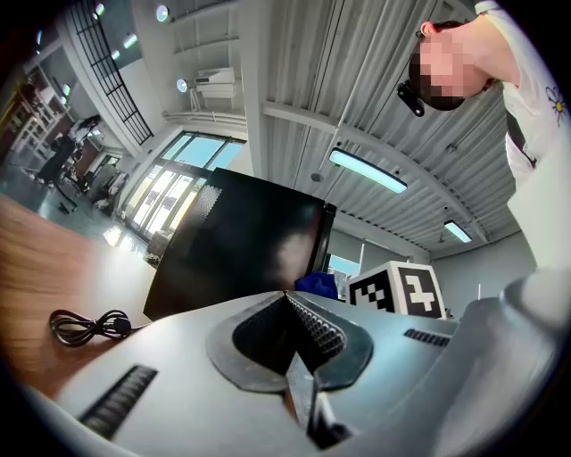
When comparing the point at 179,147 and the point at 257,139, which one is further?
the point at 179,147

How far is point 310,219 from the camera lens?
13.47 inches

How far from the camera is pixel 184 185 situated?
11.753ft

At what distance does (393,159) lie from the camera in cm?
144.4

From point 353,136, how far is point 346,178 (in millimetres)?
975

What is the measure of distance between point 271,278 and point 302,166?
2.50 metres

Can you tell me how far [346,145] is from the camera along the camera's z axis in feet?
5.61

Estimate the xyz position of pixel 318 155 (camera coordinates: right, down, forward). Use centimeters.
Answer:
(57.1, -118.6, 207.2)

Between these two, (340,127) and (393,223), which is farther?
(393,223)

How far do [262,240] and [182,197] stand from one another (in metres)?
4.40

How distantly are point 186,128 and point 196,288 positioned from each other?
24.018ft

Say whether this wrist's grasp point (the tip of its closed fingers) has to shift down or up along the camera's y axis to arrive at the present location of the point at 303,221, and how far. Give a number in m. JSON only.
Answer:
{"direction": "up", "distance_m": 0.066}

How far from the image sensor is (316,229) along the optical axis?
33.3 centimetres

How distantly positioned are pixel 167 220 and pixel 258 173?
296.3 centimetres

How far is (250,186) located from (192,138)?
6.58 meters

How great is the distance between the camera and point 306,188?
2.99m

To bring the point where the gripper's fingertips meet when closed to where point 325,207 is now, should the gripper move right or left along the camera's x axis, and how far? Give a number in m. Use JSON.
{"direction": "right", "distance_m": 0.103}

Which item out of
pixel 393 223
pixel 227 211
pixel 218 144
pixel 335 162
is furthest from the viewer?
pixel 218 144

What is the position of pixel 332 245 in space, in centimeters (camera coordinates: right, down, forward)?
(122.1, 47.3, 334.2)

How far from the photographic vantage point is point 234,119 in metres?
3.87

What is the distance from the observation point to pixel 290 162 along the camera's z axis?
240.4cm

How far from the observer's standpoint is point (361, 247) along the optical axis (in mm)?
3405

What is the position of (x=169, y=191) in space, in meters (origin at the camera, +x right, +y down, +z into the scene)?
(-3.674, -1.120, 3.457)

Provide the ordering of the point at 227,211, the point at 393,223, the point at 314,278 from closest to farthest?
the point at 314,278 < the point at 227,211 < the point at 393,223

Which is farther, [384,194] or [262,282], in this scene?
[384,194]

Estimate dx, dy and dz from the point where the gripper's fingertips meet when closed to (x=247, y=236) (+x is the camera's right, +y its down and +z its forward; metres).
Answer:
(-0.096, -0.029, 0.203)

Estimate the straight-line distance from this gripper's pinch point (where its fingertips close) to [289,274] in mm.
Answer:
187
